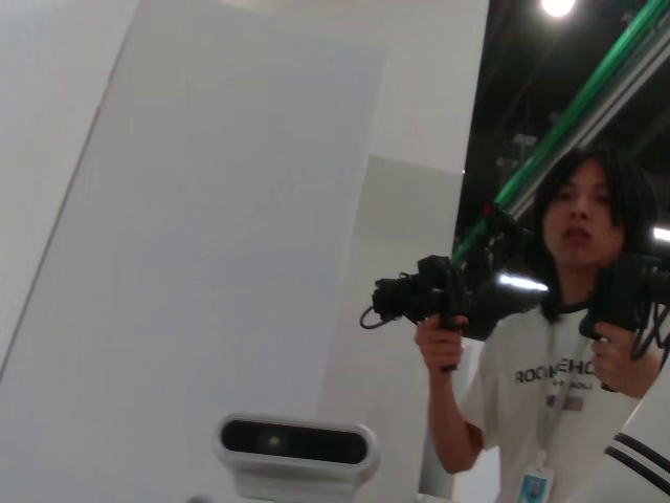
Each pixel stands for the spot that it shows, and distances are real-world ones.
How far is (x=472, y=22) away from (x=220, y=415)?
1910mm

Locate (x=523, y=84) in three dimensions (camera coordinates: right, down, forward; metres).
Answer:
(1.387, -1.210, 4.558)

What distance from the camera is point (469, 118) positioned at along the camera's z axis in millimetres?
2184

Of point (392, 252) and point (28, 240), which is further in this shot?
point (392, 252)

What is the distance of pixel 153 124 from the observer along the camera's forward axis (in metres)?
0.936

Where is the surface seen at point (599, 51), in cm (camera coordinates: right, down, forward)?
(172.2, -129.2, 409.6)

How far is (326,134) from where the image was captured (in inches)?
38.37

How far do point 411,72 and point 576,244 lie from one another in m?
1.249

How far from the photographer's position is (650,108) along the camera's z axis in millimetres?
4465

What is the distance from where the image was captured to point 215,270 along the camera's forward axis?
2.932 ft

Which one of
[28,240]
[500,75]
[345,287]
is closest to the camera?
[28,240]

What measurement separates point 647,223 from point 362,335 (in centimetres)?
97.0

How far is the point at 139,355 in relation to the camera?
0.849 meters

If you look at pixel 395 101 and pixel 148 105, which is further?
pixel 395 101

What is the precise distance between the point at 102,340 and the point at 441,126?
1.577 metres

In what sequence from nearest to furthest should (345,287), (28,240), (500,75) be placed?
(28,240), (345,287), (500,75)

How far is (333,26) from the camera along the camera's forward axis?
2224 millimetres

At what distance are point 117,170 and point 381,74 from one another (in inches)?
16.99

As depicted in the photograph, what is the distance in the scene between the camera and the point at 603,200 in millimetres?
1119

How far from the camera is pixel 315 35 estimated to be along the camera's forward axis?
1.016 m

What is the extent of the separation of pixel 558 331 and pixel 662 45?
276.9 cm

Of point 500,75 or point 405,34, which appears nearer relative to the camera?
point 405,34

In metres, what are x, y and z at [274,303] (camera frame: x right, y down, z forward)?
(-0.075, 0.068, 0.893)
